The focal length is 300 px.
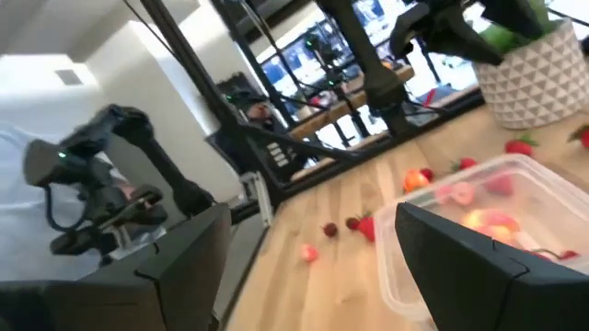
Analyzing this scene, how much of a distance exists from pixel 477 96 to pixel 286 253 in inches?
21.12

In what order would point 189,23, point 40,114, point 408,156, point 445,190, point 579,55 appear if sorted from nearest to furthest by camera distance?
1. point 445,190
2. point 579,55
3. point 408,156
4. point 40,114
5. point 189,23

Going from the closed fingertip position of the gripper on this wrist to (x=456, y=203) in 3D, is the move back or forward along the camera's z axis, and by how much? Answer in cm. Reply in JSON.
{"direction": "forward", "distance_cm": 23.9}

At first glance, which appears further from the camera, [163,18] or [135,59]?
[135,59]

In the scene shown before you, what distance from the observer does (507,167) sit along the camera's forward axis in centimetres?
31.7

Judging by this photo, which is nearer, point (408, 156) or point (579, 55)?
point (579, 55)

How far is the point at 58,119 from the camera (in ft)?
11.27

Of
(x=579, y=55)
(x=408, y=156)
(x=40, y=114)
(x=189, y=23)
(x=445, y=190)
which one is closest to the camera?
(x=445, y=190)

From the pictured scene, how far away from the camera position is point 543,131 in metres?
0.45

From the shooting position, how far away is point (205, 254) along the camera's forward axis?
0.08 meters

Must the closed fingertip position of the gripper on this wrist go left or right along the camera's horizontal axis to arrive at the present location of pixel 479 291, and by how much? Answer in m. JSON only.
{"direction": "right", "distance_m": 0.033}

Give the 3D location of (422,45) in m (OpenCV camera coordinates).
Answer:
(0.155, -0.144, 0.354)

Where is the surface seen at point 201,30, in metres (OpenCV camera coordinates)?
(-1.266, -1.881, 4.124)

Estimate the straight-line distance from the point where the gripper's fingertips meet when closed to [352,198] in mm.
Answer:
510

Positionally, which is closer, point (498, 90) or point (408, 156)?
point (498, 90)

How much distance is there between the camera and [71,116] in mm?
3546

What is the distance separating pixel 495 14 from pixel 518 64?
5.66 inches

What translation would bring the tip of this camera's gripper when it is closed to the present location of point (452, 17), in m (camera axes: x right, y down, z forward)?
(0.155, -0.173, 0.198)

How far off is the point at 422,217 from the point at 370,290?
0.31 metres

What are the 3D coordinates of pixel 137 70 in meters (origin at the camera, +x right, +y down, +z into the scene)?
(-1.913, -1.189, 3.672)

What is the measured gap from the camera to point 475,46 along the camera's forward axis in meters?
0.31

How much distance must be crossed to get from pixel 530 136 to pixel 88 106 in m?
4.45

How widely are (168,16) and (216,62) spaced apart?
379.5cm

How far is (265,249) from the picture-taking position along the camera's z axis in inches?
24.34

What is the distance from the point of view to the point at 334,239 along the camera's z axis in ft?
1.66

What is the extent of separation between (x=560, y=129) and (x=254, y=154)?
0.60m

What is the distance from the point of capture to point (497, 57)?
306 mm
